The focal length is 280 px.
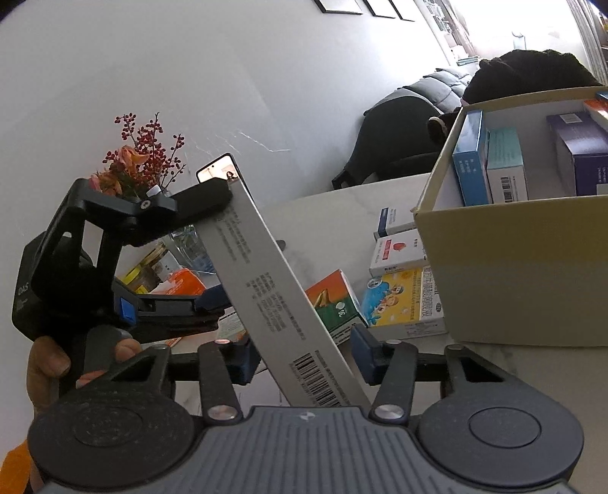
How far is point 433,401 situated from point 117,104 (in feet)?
2.959

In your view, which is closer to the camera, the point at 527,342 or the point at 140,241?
the point at 140,241

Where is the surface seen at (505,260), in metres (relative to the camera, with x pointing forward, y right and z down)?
(0.124, 0.106, -0.001)

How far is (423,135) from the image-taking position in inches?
38.75

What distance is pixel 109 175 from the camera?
470 mm

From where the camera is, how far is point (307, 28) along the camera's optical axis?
3.382 ft

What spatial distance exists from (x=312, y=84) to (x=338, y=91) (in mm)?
172

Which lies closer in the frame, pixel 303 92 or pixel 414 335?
pixel 414 335

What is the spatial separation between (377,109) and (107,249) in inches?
46.78

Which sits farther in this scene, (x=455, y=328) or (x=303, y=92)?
(x=303, y=92)

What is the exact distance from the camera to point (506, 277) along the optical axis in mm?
131

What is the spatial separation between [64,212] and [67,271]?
3.9 cm

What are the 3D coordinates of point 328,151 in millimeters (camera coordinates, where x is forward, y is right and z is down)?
(1113, 91, -464)

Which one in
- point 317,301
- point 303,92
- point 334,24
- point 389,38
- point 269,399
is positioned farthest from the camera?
point 389,38

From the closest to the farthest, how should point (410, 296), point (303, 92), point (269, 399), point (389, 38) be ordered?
point (269, 399) → point (410, 296) → point (303, 92) → point (389, 38)

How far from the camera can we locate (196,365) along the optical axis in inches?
3.31

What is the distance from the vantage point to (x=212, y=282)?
0.556m

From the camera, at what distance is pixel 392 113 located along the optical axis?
100.0cm

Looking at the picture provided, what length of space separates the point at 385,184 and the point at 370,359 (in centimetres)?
48.2

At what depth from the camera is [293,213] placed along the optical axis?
652mm

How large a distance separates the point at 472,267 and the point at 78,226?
0.660 feet

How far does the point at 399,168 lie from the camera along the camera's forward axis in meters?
1.152

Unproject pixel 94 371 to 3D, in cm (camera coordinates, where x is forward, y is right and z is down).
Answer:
(11.4, -11.5, 5.8)
